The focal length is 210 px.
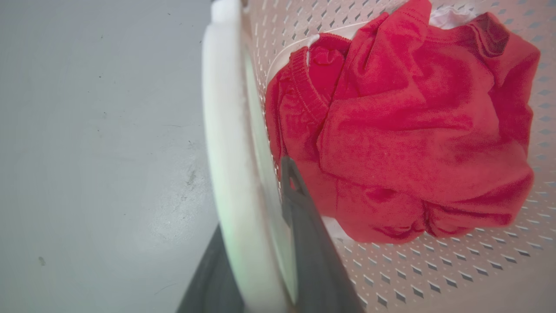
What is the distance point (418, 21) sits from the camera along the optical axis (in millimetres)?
215

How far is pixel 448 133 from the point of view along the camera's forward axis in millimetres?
193

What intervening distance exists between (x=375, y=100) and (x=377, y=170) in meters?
0.068

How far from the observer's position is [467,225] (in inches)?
7.46

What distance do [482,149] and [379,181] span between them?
4.07 inches

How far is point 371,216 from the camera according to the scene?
0.206 metres

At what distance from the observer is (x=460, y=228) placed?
0.199 meters

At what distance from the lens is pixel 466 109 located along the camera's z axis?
0.195 meters

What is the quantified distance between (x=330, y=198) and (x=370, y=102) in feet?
0.331

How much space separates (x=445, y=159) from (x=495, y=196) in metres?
0.055

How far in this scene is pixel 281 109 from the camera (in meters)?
0.212

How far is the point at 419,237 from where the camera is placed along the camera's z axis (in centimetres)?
21.4

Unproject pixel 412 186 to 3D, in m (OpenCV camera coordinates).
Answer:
(0.123, 0.033, 0.189)

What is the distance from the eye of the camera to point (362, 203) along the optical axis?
0.671ft

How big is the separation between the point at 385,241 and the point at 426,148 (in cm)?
10.2

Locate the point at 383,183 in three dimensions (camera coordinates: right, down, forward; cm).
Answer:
(9.8, 3.1, 19.3)

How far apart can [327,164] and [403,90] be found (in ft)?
0.355

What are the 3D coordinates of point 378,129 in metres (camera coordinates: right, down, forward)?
(0.097, -0.019, 0.199)
